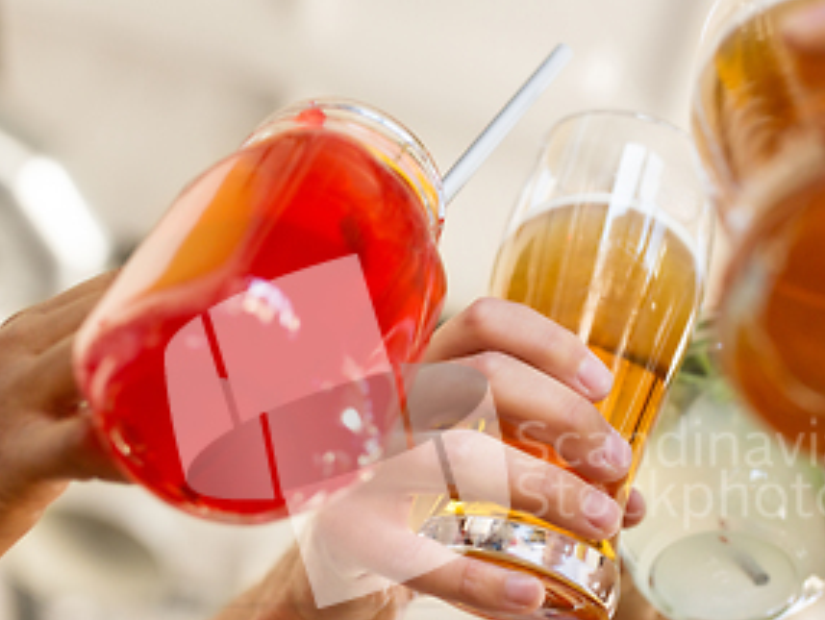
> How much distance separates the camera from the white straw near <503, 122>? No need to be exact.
I'd estimate 39 cm.
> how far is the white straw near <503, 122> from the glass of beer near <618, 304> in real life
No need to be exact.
The distance is about 6 cm.
